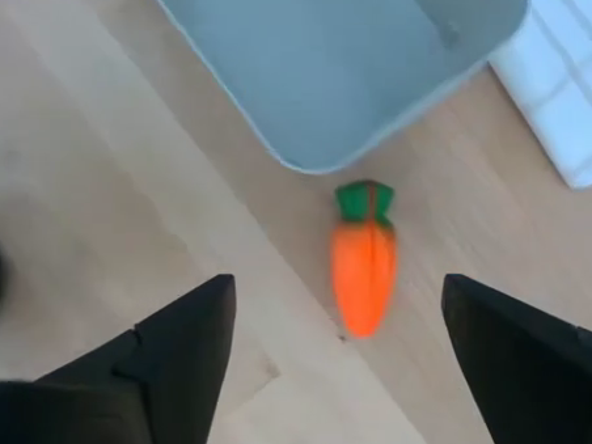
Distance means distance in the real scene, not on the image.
What is the distance between point (583, 165) and point (540, 313), measured point to point? No need to be exact.
Answer:
Straight line: 22 cm.
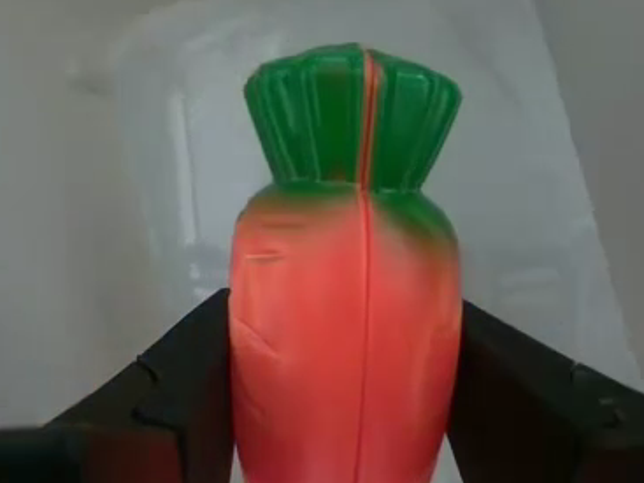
What is the distance between point (550, 468) and point (636, 348), measured point to point? No need to be exact.
Answer:
Straight line: 10 cm.
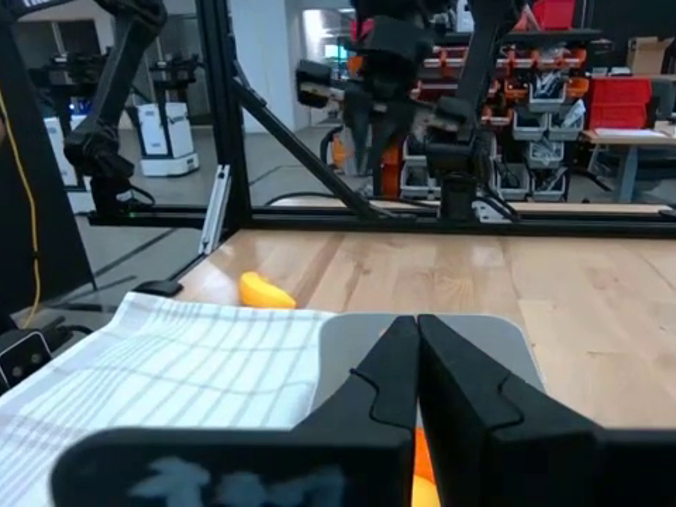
What is the distance between point (371, 358) and point (54, 103), measured point to point? No need to be exact.
Answer:
Straight line: 372 cm.
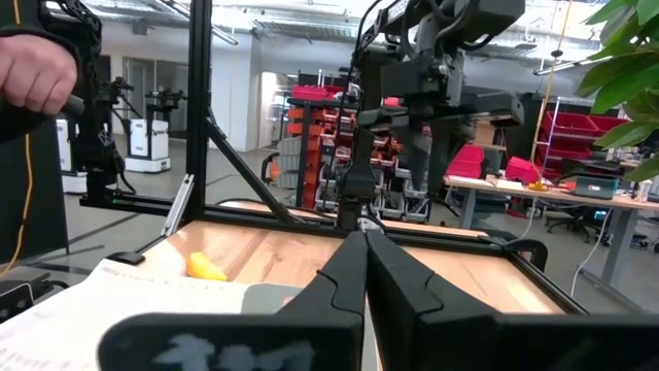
What is the distance between point (499, 201) and point (261, 39), measured point to point? No need to be exact.
Answer:
Straight line: 373 cm.
